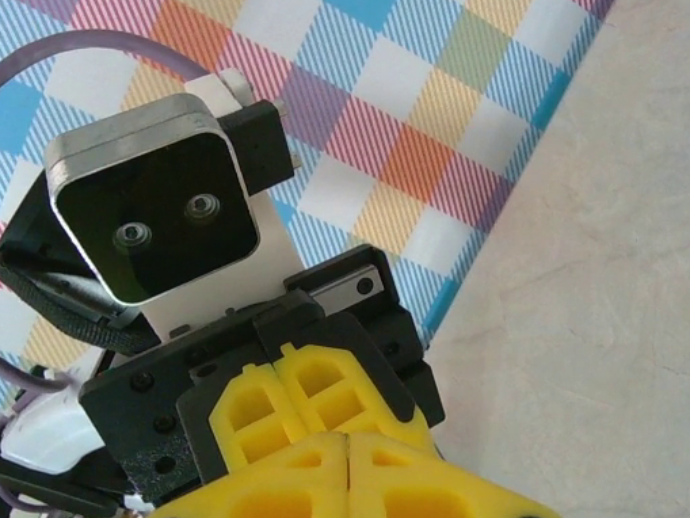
Find the distance between pixel (19,40) and the camera. Reply in plain English. Around 24.8 inches.
Pixel (534,181) and pixel (95,402): which of them is farther from the lens? Reply in plain English. That would be pixel (534,181).
Looking at this photo, is pixel (597,385) farther from the camera than pixel (15,229)? (Y/N) Y
I'd like the distance from the camera to pixel (492,511). Reply in plain English. Maybe 2.5 inches.
How far away from the viewer does pixel (83,313) sit? Reply in plain English. About 8.6 inches from the camera.
Next, the distance between pixel (492,511) and pixel (597,385). Reply in plain English. I get 18.6 inches.
Could you tell me how far apart pixel (95,402) and pixel (19,40) really are? Reply in plain English. 25.8 inches
